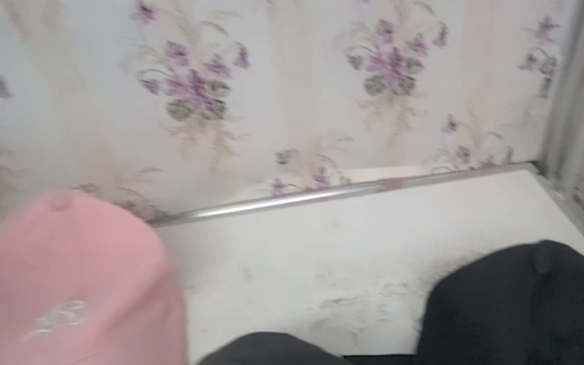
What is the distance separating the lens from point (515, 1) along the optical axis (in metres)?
0.501

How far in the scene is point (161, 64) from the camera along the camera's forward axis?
0.519 meters

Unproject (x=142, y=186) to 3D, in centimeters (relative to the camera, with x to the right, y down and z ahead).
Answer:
(-17.1, 0.9, 57.5)

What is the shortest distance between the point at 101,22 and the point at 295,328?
331 millimetres

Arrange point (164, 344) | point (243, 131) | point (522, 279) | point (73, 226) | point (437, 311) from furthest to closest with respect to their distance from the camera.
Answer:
point (243, 131) > point (73, 226) > point (164, 344) > point (437, 311) > point (522, 279)

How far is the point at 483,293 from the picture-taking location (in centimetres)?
25.4

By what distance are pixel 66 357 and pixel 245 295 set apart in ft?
0.500

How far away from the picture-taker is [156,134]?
1.805 ft

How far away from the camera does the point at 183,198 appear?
0.587 meters

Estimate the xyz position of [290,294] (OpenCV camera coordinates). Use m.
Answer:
(0.001, 0.103, 0.436)

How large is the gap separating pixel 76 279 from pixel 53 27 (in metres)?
0.226

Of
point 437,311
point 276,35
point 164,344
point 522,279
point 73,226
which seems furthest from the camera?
point 276,35

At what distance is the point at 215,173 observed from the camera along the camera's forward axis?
0.579m

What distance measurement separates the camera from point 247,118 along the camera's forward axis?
1.813 ft

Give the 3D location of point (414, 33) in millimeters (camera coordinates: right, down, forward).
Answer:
(139, -150, 518)

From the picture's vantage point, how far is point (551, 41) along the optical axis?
1.717 feet

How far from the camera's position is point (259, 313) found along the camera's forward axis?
1.389 feet

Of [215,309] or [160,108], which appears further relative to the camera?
[160,108]

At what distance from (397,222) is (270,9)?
0.245 metres

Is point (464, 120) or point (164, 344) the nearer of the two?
point (164, 344)

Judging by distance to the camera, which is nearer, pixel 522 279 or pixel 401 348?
pixel 522 279

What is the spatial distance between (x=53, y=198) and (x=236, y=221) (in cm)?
18.0

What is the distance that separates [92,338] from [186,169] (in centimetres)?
24.2
